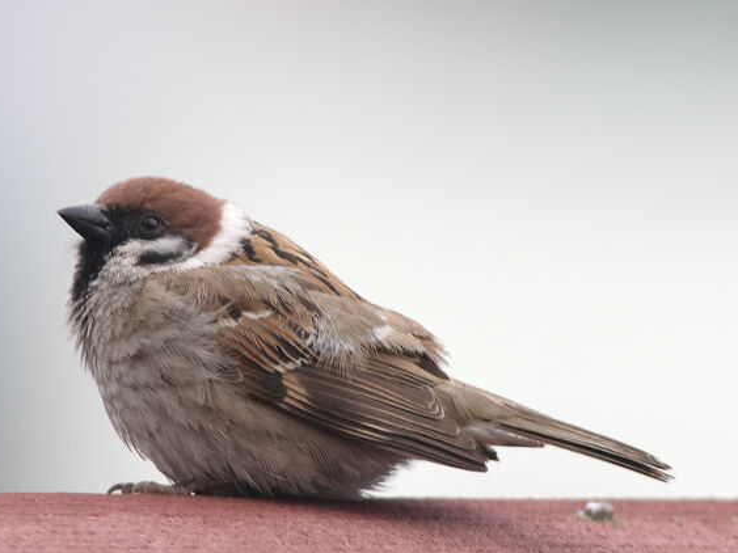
Question: i need the depth for the small sparrow @ 269,361
Answer: The picture puts the small sparrow @ 269,361 at a depth of 34.2 centimeters.

